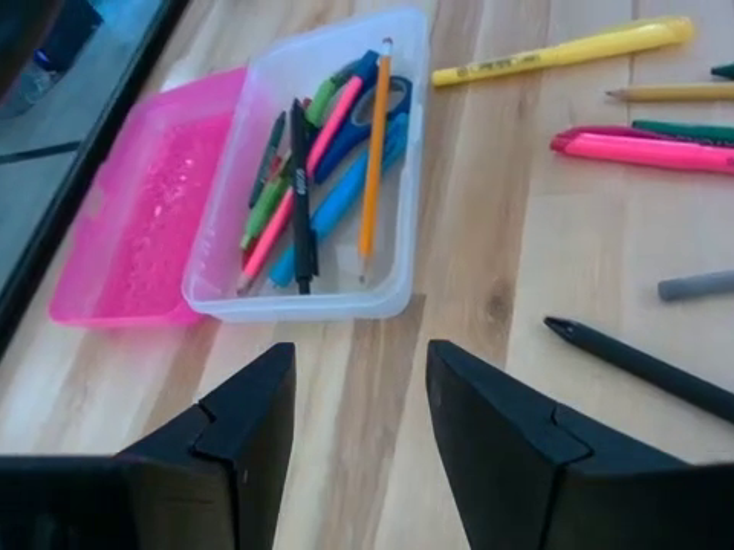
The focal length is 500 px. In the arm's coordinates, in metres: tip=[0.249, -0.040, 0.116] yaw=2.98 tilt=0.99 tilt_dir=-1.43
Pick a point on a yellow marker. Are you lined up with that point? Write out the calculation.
Yellow marker: pixel (565, 49)
Spot straight below the gripper: (470, 477)
Gap right in the picture ~ 0.092 m
Gap up in the picture ~ 0.219 m
Picture right, in the arm's axes = (cos(yaw), sin(yaw)) = (cos(2.98), sin(2.98)) = (-0.987, 0.161)
Picture up, in the arm's axes = (-sin(yaw), cos(yaw)) = (-0.161, -0.987)
Move = gap right * picture right + gap up * picture up = 0.092 * (-0.987, 0.161) + 0.219 * (-0.161, -0.987) = (-0.126, -0.201) m
New position = tip + move = (0.249, -0.040) + (-0.126, -0.201) = (0.123, -0.241) m
Length of the move = sqrt((-0.126)**2 + (-0.201)**2) = 0.237 m
Lined up (within 0.02 m)? 0.237 >= 0.02, so no
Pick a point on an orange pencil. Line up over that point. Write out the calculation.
Orange pencil: pixel (375, 145)
Spot straight below the gripper: (470, 477)
Gap right in the picture ~ -0.021 m
Gap up in the picture ~ 0.185 m
Picture right, in the arm's axes = (cos(yaw), sin(yaw)) = (cos(2.98), sin(2.98)) = (-0.987, 0.161)
Picture up, in the arm's axes = (-sin(yaw), cos(yaw)) = (-0.161, -0.987)
Move = gap right * picture right + gap up * picture up = -0.021 * (-0.987, 0.161) + 0.185 * (-0.161, -0.987) = (-0.009, -0.186) m
New position = tip + move = (0.249, -0.040) + (-0.009, -0.186) = (0.240, -0.226) m
Length of the move = sqrt((-0.009)**2 + (-0.186)**2) = 0.186 m
Lined up before the move (within 0.02 m)? 0.186 >= 0.02, so no
